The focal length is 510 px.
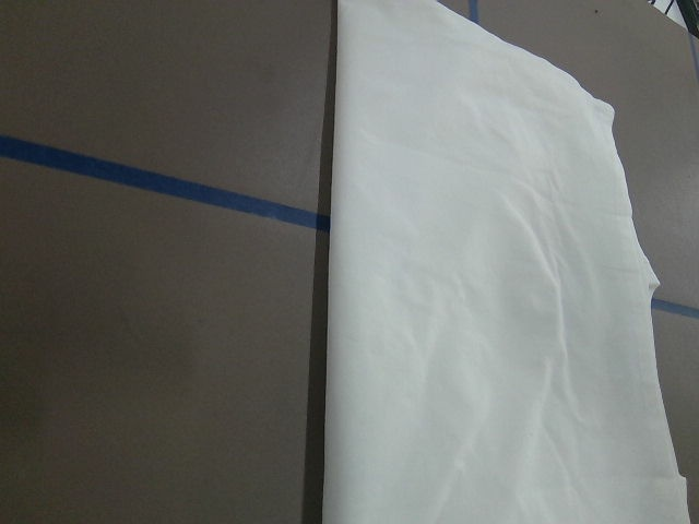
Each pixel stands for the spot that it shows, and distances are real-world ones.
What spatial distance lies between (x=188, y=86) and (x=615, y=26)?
0.506m

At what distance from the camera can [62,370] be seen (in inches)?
8.23

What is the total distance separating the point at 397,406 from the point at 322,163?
0.148m

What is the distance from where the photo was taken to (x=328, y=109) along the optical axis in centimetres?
31.8

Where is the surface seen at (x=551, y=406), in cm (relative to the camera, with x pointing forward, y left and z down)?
(34.8, -13.8, 9.7)

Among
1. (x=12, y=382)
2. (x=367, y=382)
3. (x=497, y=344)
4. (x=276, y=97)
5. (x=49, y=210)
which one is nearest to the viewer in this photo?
(x=12, y=382)

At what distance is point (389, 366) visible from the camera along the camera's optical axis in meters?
0.284

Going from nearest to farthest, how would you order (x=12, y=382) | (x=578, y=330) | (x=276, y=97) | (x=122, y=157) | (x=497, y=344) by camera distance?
(x=12, y=382), (x=122, y=157), (x=276, y=97), (x=497, y=344), (x=578, y=330)

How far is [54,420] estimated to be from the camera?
0.667ft

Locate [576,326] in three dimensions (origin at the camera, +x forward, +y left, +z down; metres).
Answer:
(0.386, -0.172, 0.047)

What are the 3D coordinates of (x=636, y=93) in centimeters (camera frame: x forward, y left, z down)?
(54.7, -30.9, -18.6)

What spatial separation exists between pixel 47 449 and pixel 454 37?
1.246 ft

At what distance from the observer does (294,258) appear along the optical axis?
27.8 cm

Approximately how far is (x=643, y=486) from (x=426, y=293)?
23.9 centimetres

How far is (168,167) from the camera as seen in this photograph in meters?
0.255

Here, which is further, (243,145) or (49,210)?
(243,145)

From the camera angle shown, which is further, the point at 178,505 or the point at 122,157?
the point at 122,157

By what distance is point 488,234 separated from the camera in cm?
36.0

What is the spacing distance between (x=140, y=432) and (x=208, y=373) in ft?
0.124

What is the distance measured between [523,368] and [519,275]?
0.216 feet

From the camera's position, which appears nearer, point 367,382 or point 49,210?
point 49,210

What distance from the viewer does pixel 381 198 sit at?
31.7cm

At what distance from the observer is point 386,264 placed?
303mm
